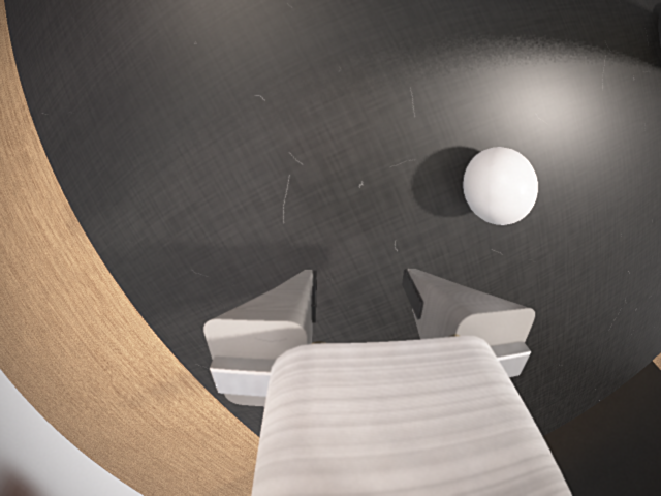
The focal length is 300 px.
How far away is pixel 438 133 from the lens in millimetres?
143

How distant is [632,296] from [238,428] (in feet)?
6.553

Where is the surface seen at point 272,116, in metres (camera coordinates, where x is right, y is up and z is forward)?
(-0.030, 0.067, 0.141)

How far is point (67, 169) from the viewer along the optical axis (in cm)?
14.8

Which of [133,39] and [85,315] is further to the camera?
[85,315]

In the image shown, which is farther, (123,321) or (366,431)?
(123,321)

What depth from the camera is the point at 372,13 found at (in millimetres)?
118

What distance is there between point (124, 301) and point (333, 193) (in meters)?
1.499

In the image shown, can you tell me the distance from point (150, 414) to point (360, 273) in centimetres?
226.6

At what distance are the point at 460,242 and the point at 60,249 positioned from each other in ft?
5.758

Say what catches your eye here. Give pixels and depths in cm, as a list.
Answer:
- ball [500,185]: 11.7 cm

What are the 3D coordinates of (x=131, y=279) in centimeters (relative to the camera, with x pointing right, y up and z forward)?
(-14.2, -2.2, 18.1)

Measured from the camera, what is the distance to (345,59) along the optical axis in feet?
0.422

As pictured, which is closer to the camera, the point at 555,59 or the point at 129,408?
the point at 555,59

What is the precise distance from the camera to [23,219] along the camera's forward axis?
1042mm

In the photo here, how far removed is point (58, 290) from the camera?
122.0 centimetres

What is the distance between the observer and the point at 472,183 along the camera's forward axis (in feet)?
0.423

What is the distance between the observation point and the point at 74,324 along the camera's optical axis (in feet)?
4.320
